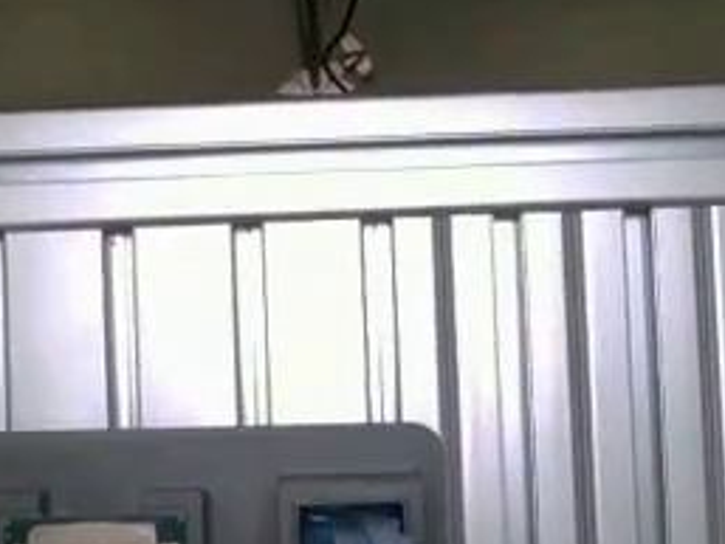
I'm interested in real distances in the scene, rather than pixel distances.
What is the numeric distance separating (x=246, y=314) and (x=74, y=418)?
0.199 ft

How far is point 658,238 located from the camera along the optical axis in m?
0.343

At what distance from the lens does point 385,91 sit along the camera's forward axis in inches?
46.55

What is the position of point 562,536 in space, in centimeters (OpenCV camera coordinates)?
(6.0, 8.0, 33.0)

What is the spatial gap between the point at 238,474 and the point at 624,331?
0.124 m

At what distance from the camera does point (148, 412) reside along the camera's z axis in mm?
331

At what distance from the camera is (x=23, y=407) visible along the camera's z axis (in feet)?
1.084

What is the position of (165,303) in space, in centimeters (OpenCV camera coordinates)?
(-6.0, 1.0, 33.6)

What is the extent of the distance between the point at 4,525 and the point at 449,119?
0.178 metres

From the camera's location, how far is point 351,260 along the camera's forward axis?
0.339 m

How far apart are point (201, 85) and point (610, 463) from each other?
93.0cm

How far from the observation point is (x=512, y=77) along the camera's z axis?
1.186m

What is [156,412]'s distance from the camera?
0.331 metres

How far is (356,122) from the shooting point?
34.4cm

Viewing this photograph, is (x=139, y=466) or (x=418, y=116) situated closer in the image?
(x=139, y=466)

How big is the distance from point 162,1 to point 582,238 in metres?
0.951

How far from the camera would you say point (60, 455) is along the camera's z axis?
321mm

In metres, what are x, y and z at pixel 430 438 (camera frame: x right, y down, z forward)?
(0.020, 0.049, 0.327)

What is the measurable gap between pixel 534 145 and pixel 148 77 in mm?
909
